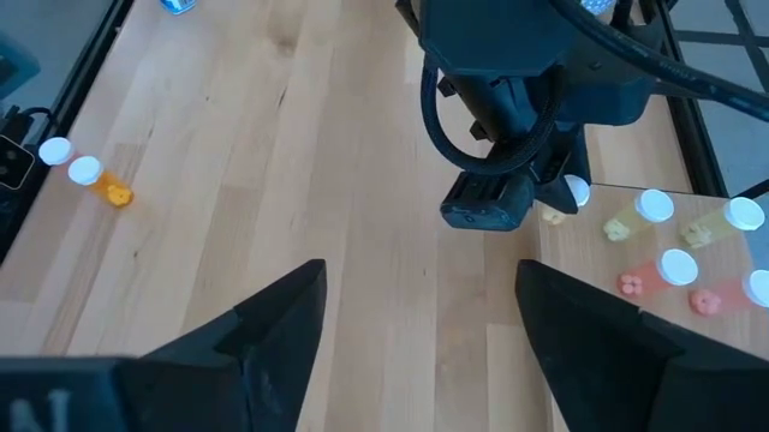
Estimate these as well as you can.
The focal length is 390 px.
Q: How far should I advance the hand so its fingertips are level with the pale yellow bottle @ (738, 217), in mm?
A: 191 millimetres
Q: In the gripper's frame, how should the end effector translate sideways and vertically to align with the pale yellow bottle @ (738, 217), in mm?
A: right: 272 millimetres; down: 54 millimetres
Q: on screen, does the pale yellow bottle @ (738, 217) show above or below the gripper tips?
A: above
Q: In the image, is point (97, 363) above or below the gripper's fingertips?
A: below
